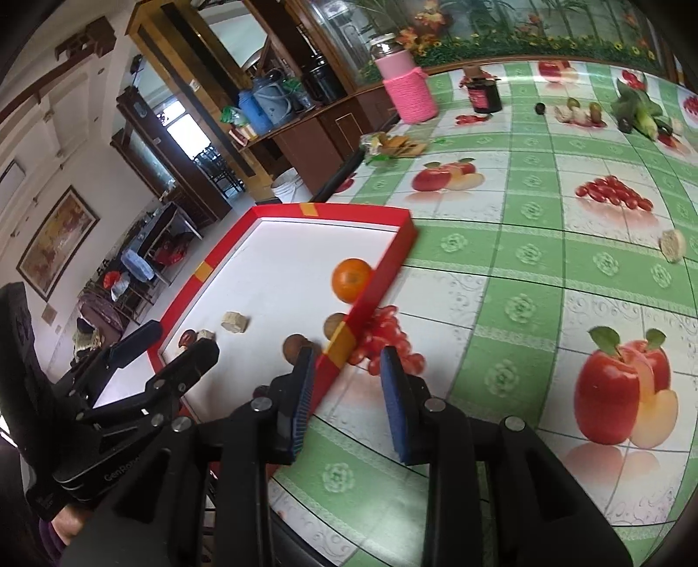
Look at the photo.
Can you tell me whether the point at (176, 421) or the point at (337, 56) is closer to the camera?
point at (176, 421)

Which one is more in the foreground, the point at (425, 76) or the point at (514, 121)?
point at (514, 121)

Which of the point at (363, 202) and the point at (252, 155) is at the greater distance from the camera?
point at (252, 155)

Estimate how far from the lens the point at (364, 466) is. Use metres. Digits only.
0.136

What's the spatial distance between the point at (363, 202) and the point at (337, 56)? Use metres. Digits only.
1.305

distance the point at (425, 76) and the point at (252, 155)
Use metres. Digits only.
1.823

Please determine how far apart the point at (176, 421) and the point at (364, 466) are. Use metres. Digits only.
0.116

